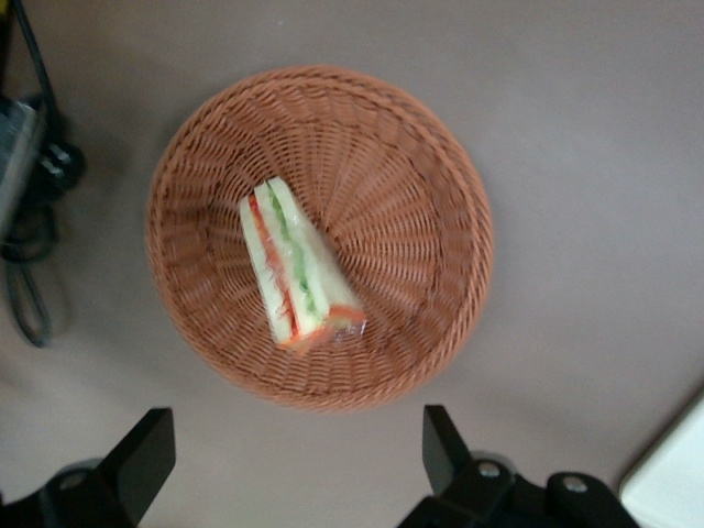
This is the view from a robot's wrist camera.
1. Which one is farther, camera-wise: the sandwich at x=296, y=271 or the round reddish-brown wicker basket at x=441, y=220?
round reddish-brown wicker basket
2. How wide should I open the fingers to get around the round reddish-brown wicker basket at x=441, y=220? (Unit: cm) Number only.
29.0
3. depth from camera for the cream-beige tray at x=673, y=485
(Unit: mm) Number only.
428
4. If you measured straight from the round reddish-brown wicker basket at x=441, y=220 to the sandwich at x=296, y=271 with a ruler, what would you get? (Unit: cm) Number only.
13.9
